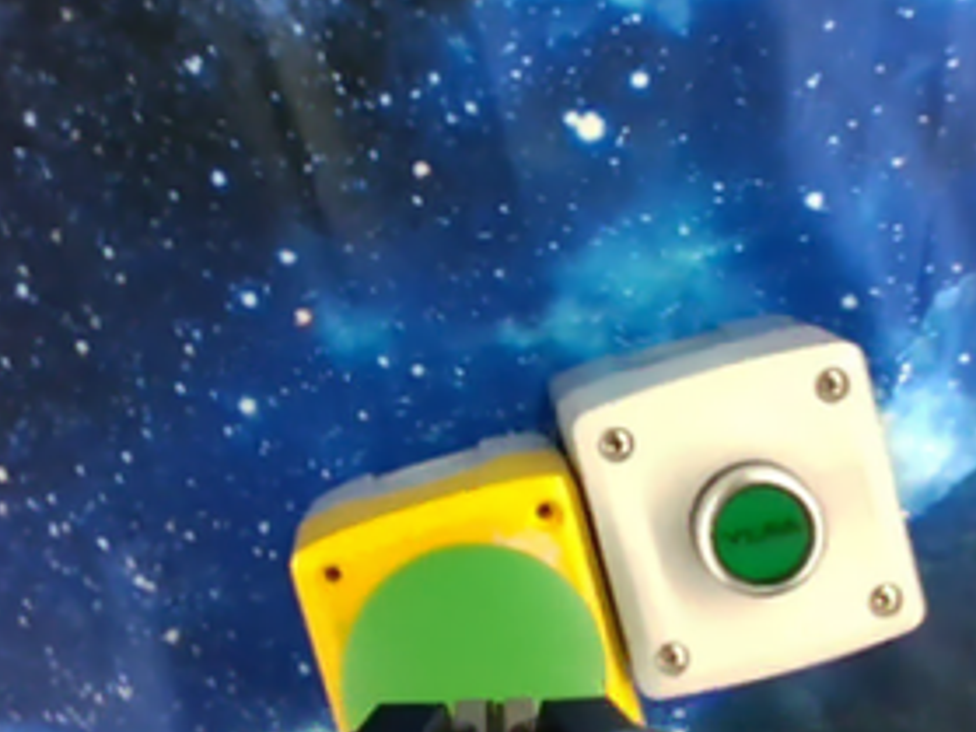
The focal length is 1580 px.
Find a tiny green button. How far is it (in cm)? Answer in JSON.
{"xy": [760, 523], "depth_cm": 35.7}
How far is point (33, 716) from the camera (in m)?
0.433
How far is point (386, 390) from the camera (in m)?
0.430
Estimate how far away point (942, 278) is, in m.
0.436
